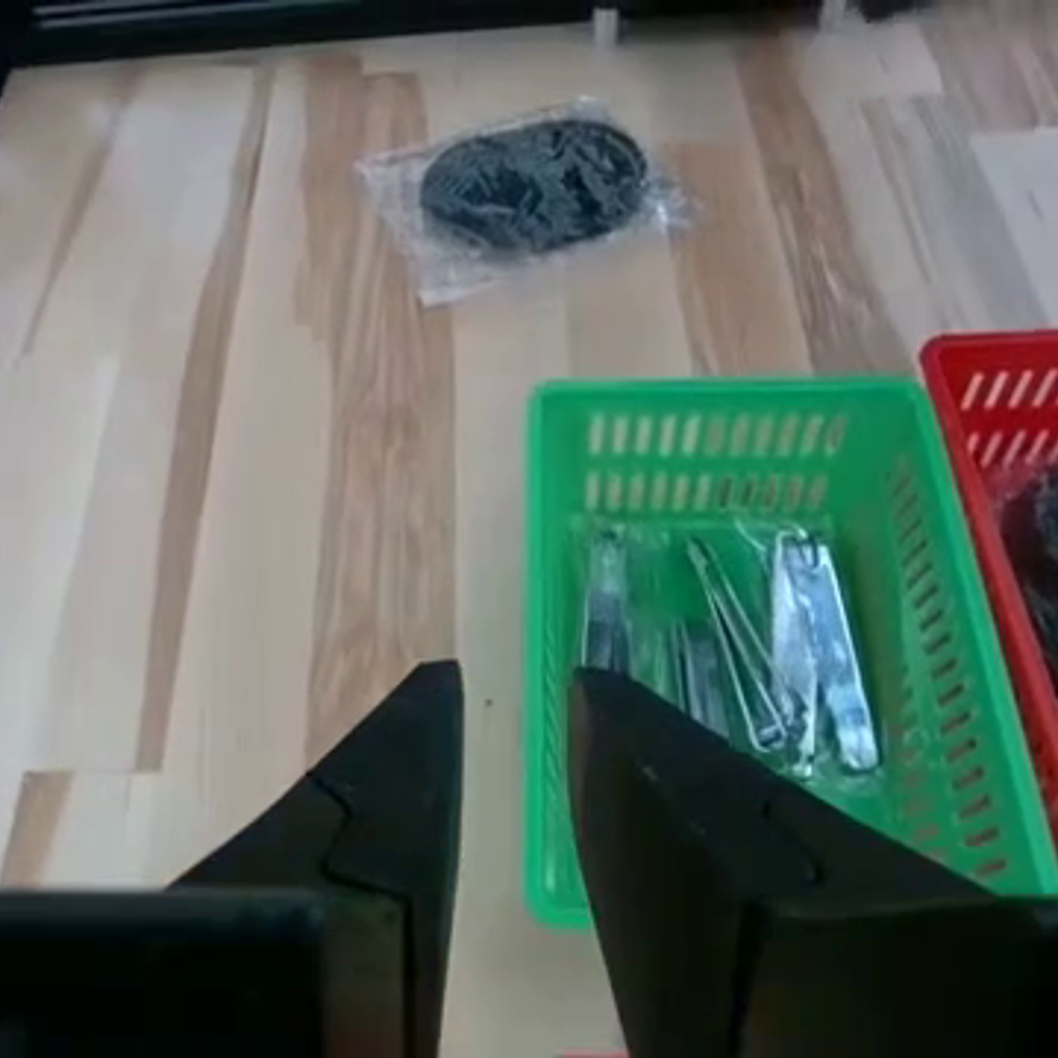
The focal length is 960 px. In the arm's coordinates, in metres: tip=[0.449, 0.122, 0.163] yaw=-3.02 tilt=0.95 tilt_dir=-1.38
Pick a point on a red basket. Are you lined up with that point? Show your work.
Red basket: pixel (1041, 392)
Going straight down, the gripper lands at: (525, 964)
Error right in the image ≈ 0.166 m
Error up in the image ≈ 0.151 m
Image right, in the arm's axes = (cos(yaw), sin(yaw)) = (cos(-3.02), sin(-3.02)) = (-0.993, -0.121)
Image up, in the arm's axes = (-sin(yaw), cos(yaw)) = (0.121, -0.993)
Move = error right · image right + error up · image up = 0.166 · (-0.993, -0.121) + 0.151 · (0.121, -0.993) = (-0.147, -0.170) m
Goal = tip + move = (0.449, 0.122) + (-0.147, -0.170) = (0.302, -0.048) m
Distance to move = √((-0.147)² + (-0.170)²) = 0.225 m
Lined up (within 0.02 m)? 0.225 ≥ 0.02, so no
